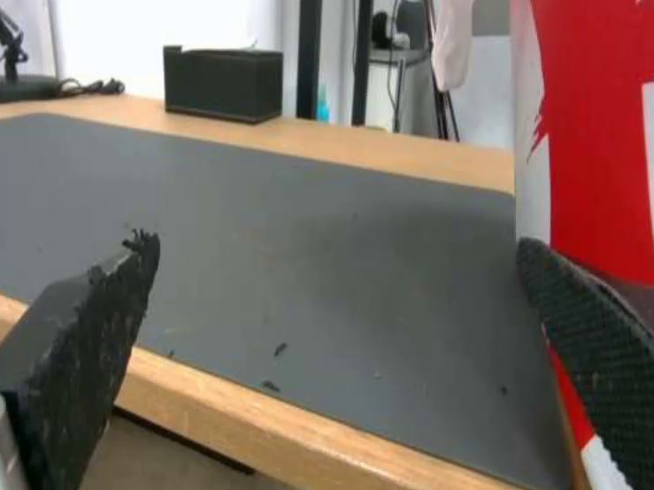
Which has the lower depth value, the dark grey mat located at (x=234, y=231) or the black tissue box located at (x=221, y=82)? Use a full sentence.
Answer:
Of the dark grey mat located at (x=234, y=231) and the black tissue box located at (x=221, y=82), the lower depth value goes to the dark grey mat.
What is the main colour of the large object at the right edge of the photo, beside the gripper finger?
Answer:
The object is mainly red, with some white areas.
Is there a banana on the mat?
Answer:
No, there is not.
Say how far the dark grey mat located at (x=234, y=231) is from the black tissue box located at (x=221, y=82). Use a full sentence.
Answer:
The vector from the dark grey mat located at (x=234, y=231) to the black tissue box located at (x=221, y=82) has a length of 45.5 cm.
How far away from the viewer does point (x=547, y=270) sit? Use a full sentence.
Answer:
Point (x=547, y=270) appears at a camera distance of 11.9 cm.
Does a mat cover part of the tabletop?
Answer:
Yes, a mat covers much of the tabletop.
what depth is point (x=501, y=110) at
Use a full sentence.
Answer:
Measured from the camera, point (x=501, y=110) is 301.2 cm away.
